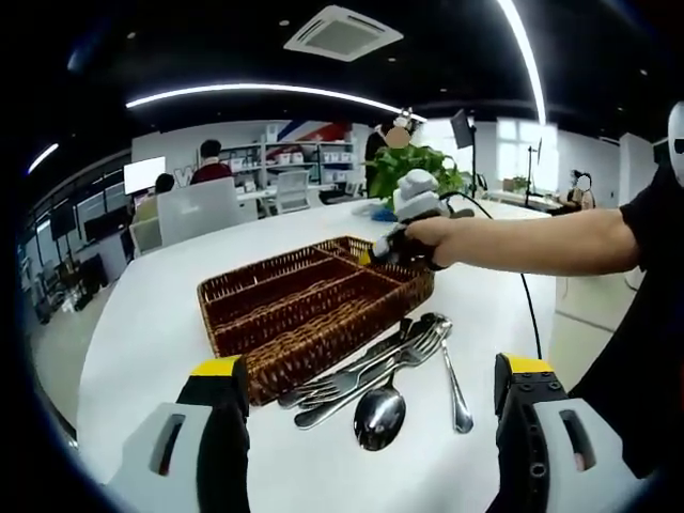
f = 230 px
(1) Estimate the camera's range to the brown wicker basket at pixel (305, 299). I need it in mm. Answer in JSON.
Solution: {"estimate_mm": 299}
(2) how far is the surface at (207, 376) from the potted green plant at pixel (388, 173) in real life
I need it in mm. Answer in JSON.
Solution: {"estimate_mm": 775}
(3) Between the potted green plant at pixel (388, 173) and the surface at (348, 88), how much farther out is the latter? I need it in mm. Answer in JSON.
Solution: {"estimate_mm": 2492}
(4) how far the surface at (289, 138) from the surface at (348, 88)
I need it in mm. Answer in JSON.
Solution: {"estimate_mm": 1626}
(5) What's the depth to the surface at (436, 112)? I need it in mm. Answer in JSON.
Solution: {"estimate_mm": 3813}
(6) dist the brown wicker basket at pixel (305, 299) to the surface at (436, 112)? I need it in mm. Answer in JSON.
Solution: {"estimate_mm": 5053}
